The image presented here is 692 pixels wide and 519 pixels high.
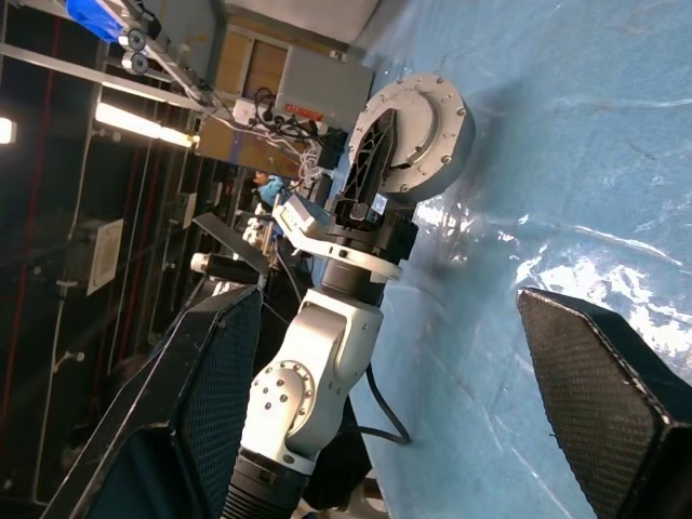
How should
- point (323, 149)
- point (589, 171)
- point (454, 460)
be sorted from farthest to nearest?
point (323, 149)
point (454, 460)
point (589, 171)

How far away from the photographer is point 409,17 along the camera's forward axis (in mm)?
678

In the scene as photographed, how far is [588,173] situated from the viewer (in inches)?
8.60

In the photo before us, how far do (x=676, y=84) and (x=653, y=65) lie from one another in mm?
20

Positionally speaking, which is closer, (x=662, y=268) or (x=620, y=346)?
(x=620, y=346)

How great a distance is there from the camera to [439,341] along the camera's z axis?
1.057 feet

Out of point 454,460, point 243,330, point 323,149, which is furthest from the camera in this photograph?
point 323,149

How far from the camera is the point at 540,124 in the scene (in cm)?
26.8

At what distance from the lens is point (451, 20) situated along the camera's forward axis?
473mm

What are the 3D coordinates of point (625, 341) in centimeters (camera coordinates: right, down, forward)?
(4.8, 1.4, 7.2)

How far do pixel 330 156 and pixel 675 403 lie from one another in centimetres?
93.9

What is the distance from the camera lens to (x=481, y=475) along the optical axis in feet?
0.78

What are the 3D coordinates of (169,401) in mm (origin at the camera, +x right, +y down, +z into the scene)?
(-25, 21, 62)

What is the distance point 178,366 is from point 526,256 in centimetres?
22.6

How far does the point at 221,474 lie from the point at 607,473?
0.06 meters

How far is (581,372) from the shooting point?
0.252 ft

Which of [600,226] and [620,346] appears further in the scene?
[600,226]

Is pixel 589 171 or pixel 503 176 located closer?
pixel 589 171

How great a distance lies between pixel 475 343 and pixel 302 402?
0.381 ft

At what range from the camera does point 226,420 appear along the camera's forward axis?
0.08m

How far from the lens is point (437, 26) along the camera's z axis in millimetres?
514

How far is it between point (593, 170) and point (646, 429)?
18.9 centimetres

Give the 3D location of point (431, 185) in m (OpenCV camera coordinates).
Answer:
(0.060, -0.048, 0.283)
